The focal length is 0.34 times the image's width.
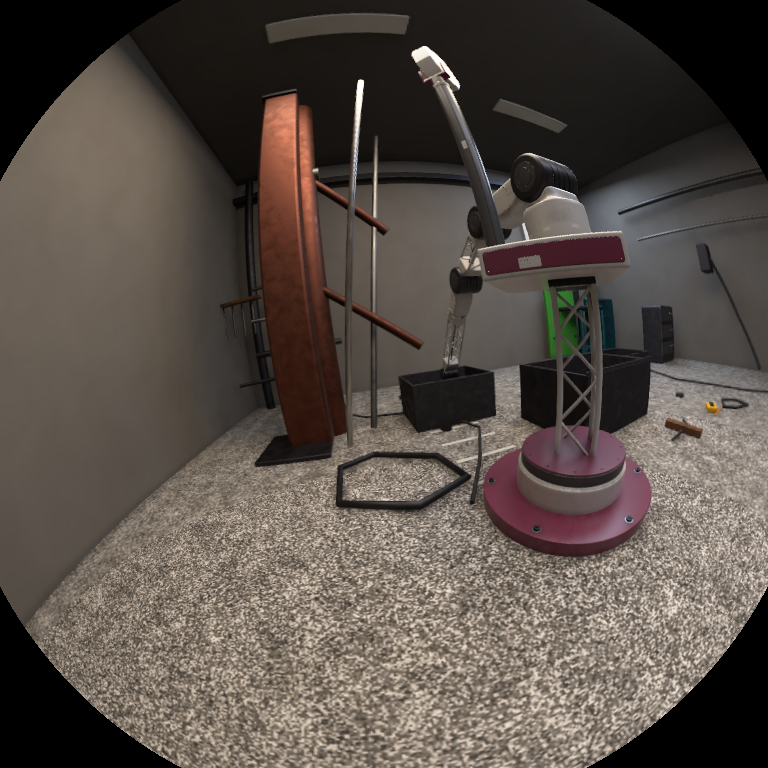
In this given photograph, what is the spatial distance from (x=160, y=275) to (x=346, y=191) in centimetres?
216.9

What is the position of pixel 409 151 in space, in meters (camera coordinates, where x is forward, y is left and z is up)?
(2.155, -0.292, 2.664)

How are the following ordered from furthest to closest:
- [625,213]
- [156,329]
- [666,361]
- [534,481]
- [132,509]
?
[625,213] > [666,361] > [156,329] > [132,509] > [534,481]

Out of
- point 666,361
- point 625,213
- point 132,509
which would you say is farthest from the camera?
point 625,213

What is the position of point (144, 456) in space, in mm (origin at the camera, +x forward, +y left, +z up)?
(872, 1182, -358)

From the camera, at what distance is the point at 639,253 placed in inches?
78.41

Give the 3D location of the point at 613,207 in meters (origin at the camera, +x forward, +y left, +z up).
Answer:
(2.095, -3.311, 2.546)

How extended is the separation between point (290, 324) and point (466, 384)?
964 millimetres

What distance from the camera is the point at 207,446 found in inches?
59.33

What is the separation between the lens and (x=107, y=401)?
0.68 metres

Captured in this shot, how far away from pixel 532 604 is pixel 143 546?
3.735 ft

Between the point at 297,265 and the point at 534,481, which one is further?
the point at 297,265

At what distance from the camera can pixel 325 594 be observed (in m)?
0.44

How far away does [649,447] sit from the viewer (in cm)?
64.5

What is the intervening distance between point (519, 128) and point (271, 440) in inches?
146.93

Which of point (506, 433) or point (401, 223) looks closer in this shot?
point (506, 433)

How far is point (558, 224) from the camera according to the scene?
446mm

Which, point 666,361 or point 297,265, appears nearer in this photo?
point 297,265

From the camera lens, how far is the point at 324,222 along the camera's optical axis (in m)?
2.39

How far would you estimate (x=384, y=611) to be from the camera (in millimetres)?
388

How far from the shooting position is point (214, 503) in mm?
824

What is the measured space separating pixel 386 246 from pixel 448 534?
8.784ft

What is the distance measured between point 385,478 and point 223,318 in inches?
80.38
